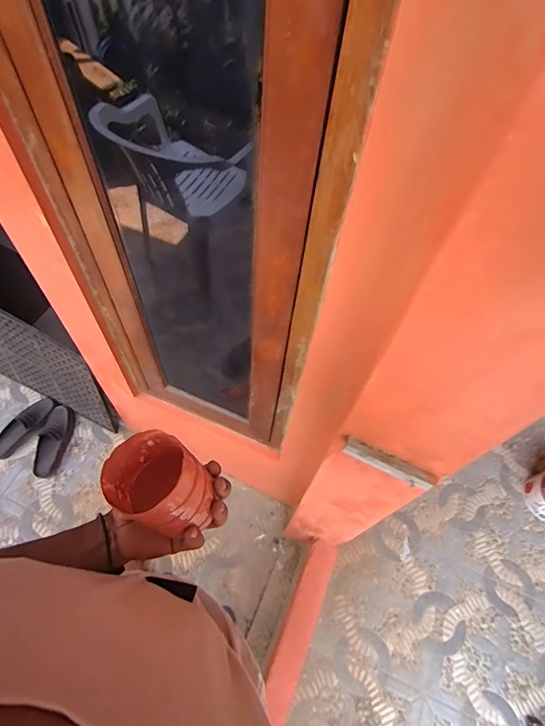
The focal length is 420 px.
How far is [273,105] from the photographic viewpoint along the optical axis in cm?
42.4

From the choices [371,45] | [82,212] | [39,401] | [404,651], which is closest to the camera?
[371,45]

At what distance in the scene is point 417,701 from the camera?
121.8 cm

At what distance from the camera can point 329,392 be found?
2.643ft

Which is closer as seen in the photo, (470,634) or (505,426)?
(505,426)

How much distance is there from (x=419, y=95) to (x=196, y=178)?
1570mm

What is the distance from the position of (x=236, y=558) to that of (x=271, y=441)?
0.525 metres

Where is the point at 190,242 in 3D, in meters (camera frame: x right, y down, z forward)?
(-0.372, -0.549, 1.899)

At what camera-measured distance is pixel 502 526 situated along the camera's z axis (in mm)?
1481

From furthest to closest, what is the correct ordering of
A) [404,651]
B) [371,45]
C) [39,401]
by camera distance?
[39,401]
[404,651]
[371,45]

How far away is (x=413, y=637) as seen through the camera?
1.309m

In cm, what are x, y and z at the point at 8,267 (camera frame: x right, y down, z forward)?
(-127.9, -46.5, 202.3)

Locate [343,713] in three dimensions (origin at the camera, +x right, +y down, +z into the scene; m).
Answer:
(0.205, 1.009, 1.201)

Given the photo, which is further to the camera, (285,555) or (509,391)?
(285,555)

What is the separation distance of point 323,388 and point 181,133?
215.5 cm

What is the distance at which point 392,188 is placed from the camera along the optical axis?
1.397 feet

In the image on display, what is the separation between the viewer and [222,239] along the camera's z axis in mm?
1825

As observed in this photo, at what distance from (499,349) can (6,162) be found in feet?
2.980

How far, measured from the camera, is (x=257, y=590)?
136.4 cm

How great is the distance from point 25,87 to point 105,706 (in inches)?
25.71

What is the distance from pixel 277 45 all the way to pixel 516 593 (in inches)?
65.39

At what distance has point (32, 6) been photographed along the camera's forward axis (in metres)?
0.438
